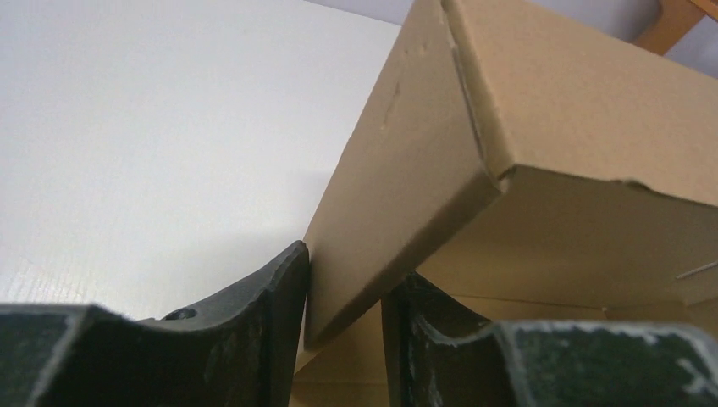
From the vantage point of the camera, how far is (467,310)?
0.082 metres

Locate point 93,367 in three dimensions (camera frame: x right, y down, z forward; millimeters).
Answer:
(-26, 16, 35)

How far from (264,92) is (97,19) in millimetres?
148

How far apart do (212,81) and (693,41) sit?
732mm

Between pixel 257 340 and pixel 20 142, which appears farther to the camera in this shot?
pixel 20 142

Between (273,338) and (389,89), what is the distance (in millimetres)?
75

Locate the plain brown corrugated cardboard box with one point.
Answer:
(584, 110)

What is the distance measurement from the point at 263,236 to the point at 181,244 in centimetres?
4.7

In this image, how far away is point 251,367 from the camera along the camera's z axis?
2.97 inches

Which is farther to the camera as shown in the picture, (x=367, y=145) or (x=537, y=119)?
(x=367, y=145)

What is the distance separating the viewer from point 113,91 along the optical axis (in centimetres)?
26.0

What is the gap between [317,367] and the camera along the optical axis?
188 mm

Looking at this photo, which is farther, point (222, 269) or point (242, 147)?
point (242, 147)

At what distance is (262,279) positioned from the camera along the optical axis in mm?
101

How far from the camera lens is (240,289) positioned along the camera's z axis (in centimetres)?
9.4

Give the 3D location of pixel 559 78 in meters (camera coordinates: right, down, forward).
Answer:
(0.043, -0.027, 0.077)

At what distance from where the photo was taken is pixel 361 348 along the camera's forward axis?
0.201 m

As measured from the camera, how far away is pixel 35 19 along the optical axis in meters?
0.276
